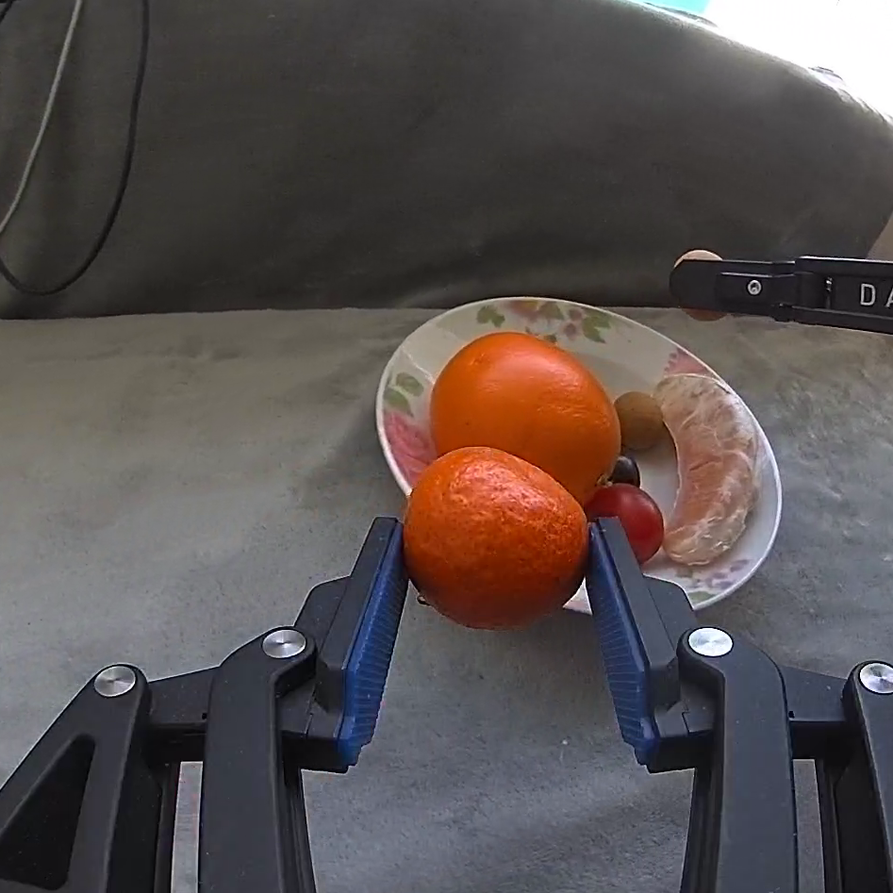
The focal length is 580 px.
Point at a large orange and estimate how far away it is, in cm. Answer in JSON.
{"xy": [516, 392], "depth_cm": 19.7}
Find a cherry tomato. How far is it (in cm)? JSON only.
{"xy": [615, 499], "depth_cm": 21.3}
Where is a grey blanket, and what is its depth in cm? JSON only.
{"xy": [55, 504], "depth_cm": 17.8}
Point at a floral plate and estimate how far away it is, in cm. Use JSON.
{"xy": [620, 350], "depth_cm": 30.2}
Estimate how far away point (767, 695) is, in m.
0.063
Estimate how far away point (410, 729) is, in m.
0.158
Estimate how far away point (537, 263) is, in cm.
36.6
